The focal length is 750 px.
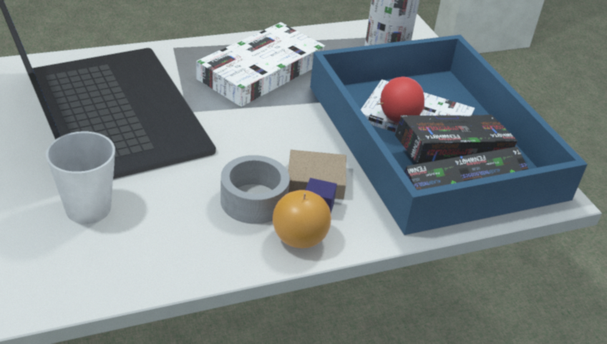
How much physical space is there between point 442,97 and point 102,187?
2.164ft

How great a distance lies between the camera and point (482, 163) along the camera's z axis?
3.851ft

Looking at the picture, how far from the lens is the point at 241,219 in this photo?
43.18 inches

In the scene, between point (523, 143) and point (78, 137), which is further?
point (523, 143)

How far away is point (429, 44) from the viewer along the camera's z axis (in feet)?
4.61

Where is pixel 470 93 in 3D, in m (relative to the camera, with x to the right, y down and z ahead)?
(0.313, -0.147, 1.408)

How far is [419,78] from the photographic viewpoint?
143.5 cm

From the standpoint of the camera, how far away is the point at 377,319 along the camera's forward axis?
1777 mm

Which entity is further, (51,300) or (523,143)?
(523,143)

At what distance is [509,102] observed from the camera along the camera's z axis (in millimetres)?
1297

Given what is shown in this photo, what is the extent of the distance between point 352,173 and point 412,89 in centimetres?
17.4

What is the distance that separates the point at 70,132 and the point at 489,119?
2.269ft

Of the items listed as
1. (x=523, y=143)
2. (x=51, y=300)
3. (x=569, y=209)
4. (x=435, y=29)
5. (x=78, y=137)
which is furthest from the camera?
(x=435, y=29)

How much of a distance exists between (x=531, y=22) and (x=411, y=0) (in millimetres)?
1559

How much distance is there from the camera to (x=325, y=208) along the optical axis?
104.1 centimetres

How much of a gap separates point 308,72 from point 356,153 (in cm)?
26.8

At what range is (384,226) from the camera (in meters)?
1.12

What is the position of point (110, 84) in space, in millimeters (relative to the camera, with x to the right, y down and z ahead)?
(-339, -154, 1320)

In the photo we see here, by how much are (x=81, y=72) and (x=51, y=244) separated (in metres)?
0.42

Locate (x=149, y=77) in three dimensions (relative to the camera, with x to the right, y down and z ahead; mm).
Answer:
(-277, -170, 1349)

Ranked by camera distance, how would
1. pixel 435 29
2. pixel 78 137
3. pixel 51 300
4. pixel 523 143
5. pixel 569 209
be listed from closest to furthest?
1. pixel 51 300
2. pixel 78 137
3. pixel 569 209
4. pixel 523 143
5. pixel 435 29

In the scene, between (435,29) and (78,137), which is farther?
(435,29)

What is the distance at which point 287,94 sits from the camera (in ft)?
4.47
